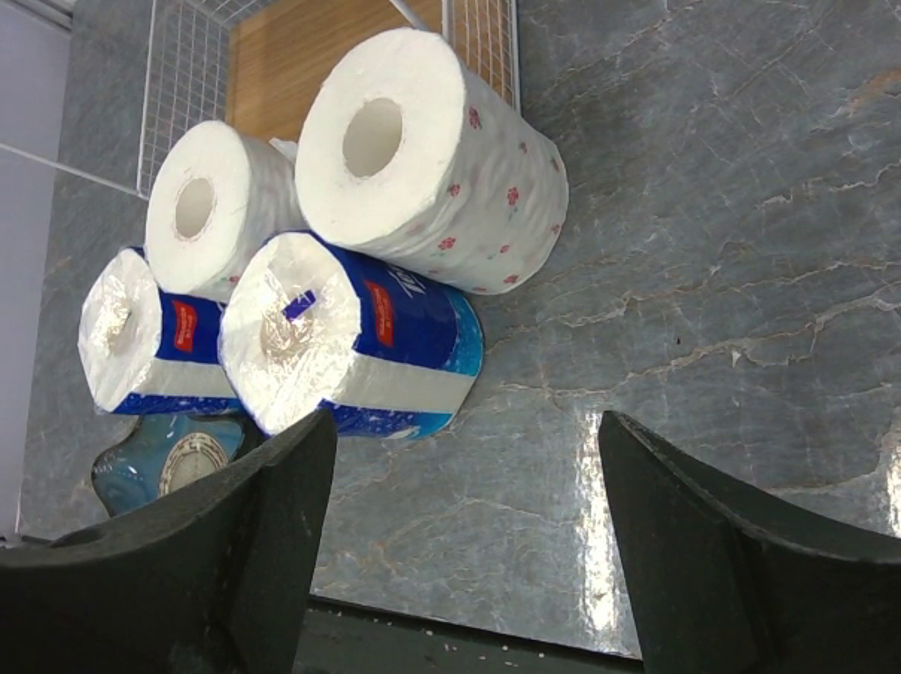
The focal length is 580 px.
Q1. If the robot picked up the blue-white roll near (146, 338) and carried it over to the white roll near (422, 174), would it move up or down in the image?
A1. Up

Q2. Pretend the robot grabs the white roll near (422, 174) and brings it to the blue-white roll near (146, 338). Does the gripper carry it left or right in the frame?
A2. Left

